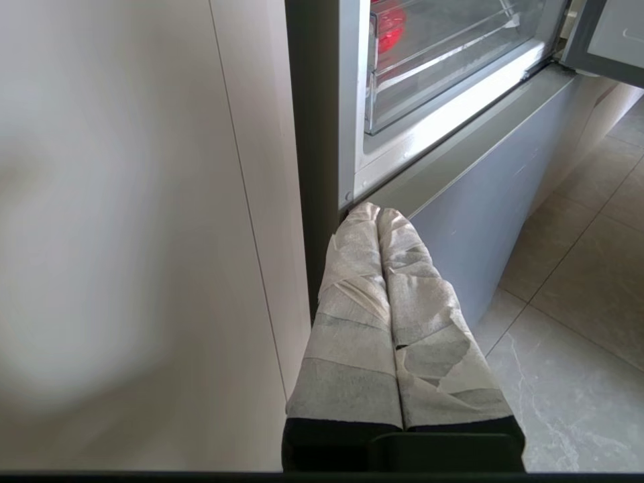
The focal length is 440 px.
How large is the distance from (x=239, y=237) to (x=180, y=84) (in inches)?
6.21

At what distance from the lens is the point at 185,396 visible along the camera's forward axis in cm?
47.1

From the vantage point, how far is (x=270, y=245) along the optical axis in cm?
45.4

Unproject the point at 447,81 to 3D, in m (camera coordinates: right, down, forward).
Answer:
(0.170, -0.217, 0.588)

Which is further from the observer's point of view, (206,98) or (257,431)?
(257,431)

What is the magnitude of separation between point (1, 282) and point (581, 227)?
1720 millimetres

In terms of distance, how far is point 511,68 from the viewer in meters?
0.68

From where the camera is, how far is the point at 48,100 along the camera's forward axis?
0.782 feet

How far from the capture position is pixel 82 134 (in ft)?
0.85

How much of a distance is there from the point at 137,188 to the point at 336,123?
0.19 metres

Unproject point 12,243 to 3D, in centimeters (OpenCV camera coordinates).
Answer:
(-18.1, 0.1, 26.0)

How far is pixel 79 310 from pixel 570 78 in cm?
79.8

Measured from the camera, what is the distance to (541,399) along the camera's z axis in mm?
1122

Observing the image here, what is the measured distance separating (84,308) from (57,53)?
17.5 centimetres

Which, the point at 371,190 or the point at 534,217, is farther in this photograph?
the point at 534,217

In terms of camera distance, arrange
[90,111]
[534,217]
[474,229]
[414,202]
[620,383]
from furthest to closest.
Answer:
[534,217], [620,383], [474,229], [414,202], [90,111]

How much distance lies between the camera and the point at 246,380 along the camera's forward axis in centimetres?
55.5

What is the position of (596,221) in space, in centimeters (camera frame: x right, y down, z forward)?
(101.3, -7.4, 157.5)

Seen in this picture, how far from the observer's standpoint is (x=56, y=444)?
36.3cm

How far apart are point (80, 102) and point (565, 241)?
5.272ft

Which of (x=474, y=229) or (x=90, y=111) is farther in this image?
(x=474, y=229)

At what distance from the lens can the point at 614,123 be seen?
1992 millimetres

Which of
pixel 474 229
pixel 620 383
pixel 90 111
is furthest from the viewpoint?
pixel 620 383
